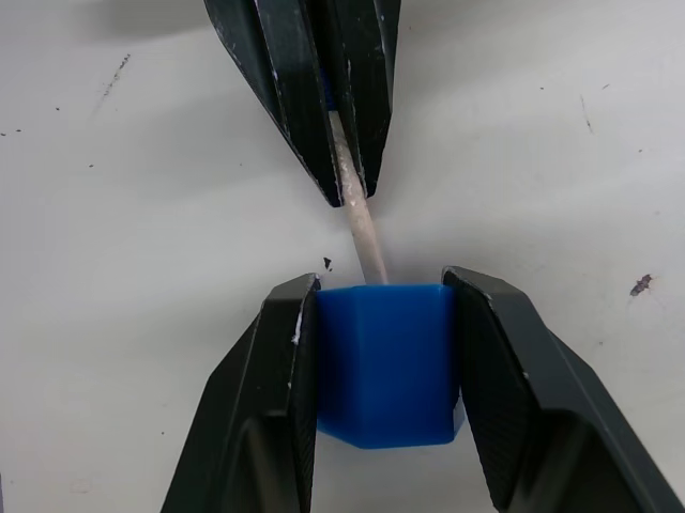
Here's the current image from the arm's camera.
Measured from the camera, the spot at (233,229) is 10.6 cm away.
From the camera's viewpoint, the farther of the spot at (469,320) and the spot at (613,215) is the spot at (613,215).
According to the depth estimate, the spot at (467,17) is 12.0 cm from the camera.
